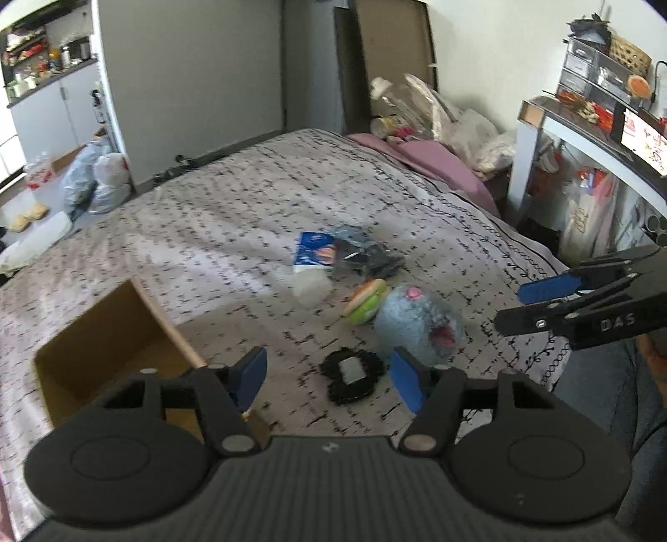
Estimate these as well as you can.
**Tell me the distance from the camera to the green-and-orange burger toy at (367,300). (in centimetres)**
~31.5 cm

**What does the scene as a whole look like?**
It is a cluttered living space seen past dark gripper jaws with blue tips. A bed with a patterned cover holds several small items and an open container, with a desk to the right and a kitchen area in the far left background.

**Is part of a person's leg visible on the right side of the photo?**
Yes, in jeans

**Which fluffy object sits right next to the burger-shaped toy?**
The blue-grey plush toy

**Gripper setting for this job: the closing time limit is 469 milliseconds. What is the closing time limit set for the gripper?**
469 milliseconds

